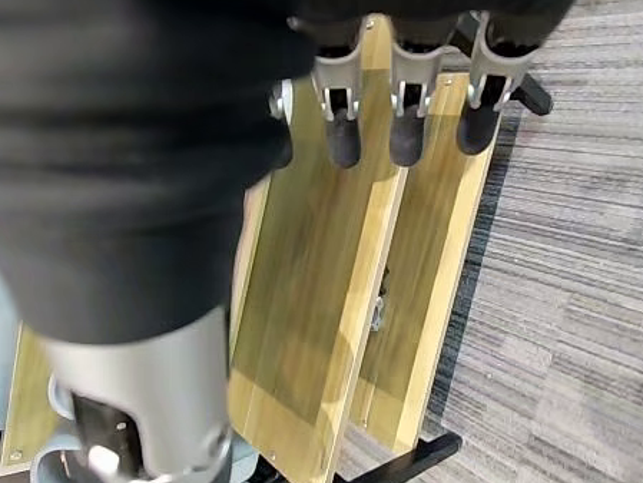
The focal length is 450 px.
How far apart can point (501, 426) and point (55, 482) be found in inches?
22.41

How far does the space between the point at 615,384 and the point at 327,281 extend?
15.52 inches

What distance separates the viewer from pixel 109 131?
0.044 m

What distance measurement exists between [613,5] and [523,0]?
2.307 ft

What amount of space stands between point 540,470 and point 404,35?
2.231 ft

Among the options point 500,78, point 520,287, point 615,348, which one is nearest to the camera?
point 500,78

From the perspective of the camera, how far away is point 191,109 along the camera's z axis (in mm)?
47

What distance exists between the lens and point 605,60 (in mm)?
609

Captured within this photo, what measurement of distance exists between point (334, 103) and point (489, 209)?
0.602m

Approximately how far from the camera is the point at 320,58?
11.9 centimetres

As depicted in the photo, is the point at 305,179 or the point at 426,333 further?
the point at 426,333

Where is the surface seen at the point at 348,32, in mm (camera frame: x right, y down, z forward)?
(7, -51, 111)

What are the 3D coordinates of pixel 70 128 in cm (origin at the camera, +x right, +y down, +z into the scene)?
(-2.4, -1.1, 4.3)

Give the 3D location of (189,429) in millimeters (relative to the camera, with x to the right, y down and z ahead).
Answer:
(-20, 28, 66)

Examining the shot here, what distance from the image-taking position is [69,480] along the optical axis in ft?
1.254

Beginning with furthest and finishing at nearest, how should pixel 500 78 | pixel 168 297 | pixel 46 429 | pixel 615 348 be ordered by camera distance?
pixel 615 348, pixel 46 429, pixel 500 78, pixel 168 297

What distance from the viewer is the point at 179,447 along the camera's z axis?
0.221ft

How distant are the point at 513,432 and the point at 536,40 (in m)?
0.665

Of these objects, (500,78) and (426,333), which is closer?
(500,78)

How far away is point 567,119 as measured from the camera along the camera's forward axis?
636 millimetres

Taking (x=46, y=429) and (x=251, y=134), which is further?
(x=46, y=429)

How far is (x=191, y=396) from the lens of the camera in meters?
0.063

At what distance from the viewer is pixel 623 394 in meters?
0.560
